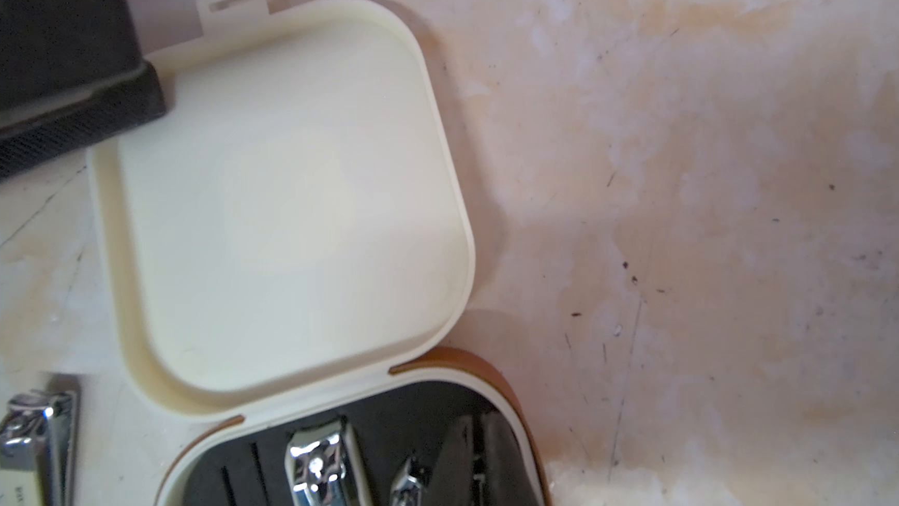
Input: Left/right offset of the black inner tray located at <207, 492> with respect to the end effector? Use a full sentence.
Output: Seen from the wrist camera, the black inner tray located at <207, 492> is offset from the fingertips by 83 mm to the left.
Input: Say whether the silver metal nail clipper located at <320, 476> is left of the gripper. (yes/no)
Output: yes
